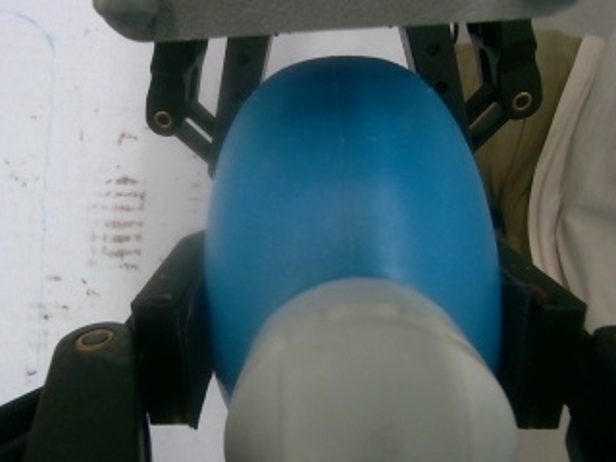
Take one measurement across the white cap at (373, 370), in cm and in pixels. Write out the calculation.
True span ≈ 3.1 cm
Opposite edges: (243, 370), (487, 370)
Span in pixels = 487 - 243 = 244 px
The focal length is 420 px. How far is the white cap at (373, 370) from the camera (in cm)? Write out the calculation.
Distance from the camera = focal length · true span / span in pixels = 420 · 3.1 / 244 = 5.3 cm
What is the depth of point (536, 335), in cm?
7.1
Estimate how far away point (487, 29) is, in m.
0.10
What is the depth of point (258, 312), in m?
0.07
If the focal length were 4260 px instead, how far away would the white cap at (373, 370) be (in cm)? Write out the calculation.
Distance from the camera = focal length · true span / span in pixels = 4260 · 3.1 / 244 = 54.1 cm
